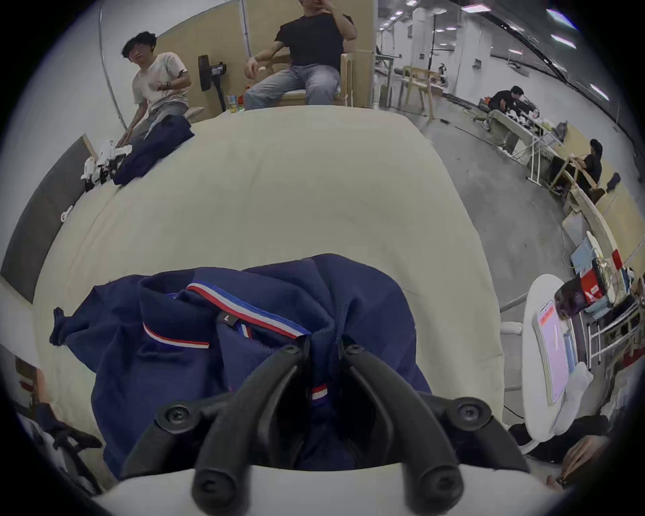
Is the spot at x=300, y=241 more in the foreground than the spot at x=409, y=287? (Y/N)
N

Does the spot at x=346, y=211 lie beyond 310 millimetres of the camera? (Y/N)
N

Give me the range from the camera to the spot at x=382, y=335. (Unit: millimeters) Just the number.
113

From where the camera stands, is the spot at x=283, y=183 or the spot at x=279, y=308 closer?
spot at x=279, y=308

What depth does the camera see the spot at x=210, y=373 at (millimeters)? Just the number.
110

distance the spot at x=210, y=373 and the spot at x=283, y=183
(Unit: millimeters) Just the number.
245

